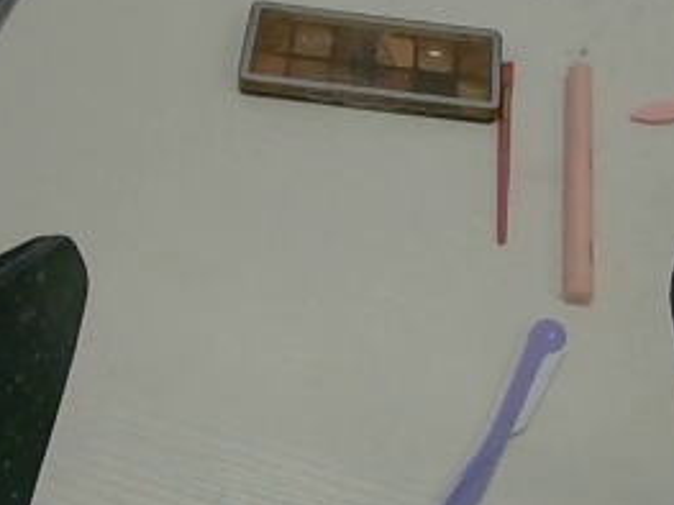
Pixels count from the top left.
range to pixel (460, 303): 44.5 cm
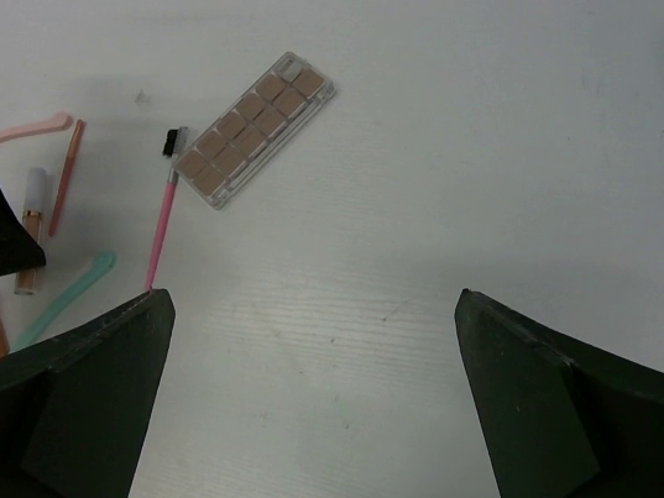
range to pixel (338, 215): 33.6 cm
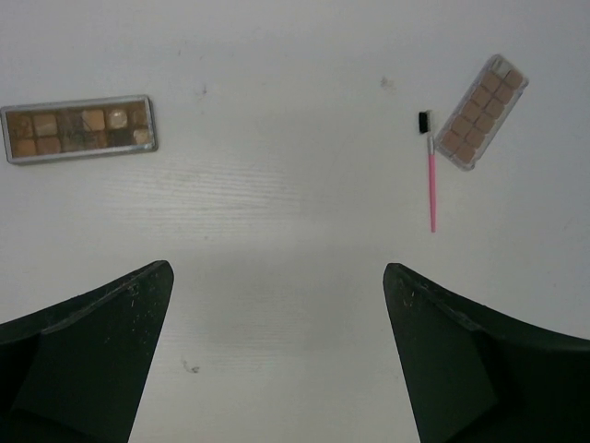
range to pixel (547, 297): 41.2 cm
